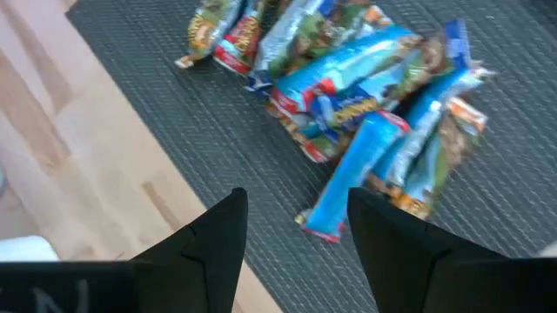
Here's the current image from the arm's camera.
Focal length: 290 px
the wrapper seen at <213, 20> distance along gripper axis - 20 cm
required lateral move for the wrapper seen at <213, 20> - left
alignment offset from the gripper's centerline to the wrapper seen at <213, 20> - left: 7 cm, up: 8 cm
